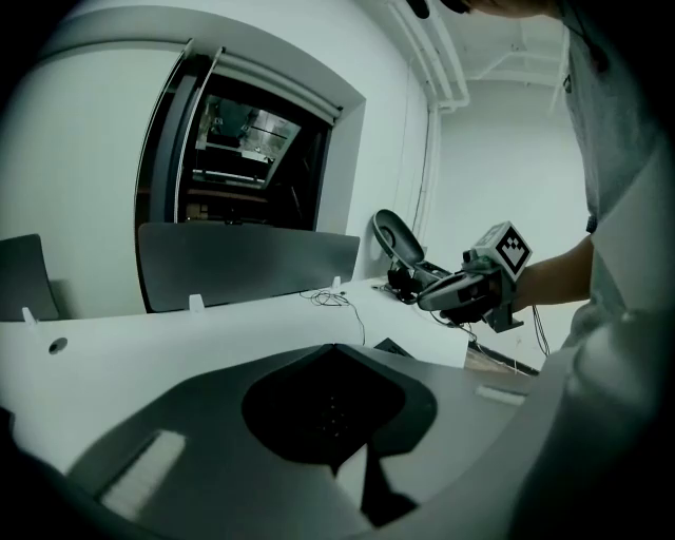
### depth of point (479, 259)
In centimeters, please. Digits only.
20.1

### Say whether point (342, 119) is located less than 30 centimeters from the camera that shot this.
no

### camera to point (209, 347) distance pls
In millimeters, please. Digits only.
280

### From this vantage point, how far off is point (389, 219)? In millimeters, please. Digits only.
1035

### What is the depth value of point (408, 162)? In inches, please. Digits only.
44.8

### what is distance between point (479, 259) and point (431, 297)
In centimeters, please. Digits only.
10.4

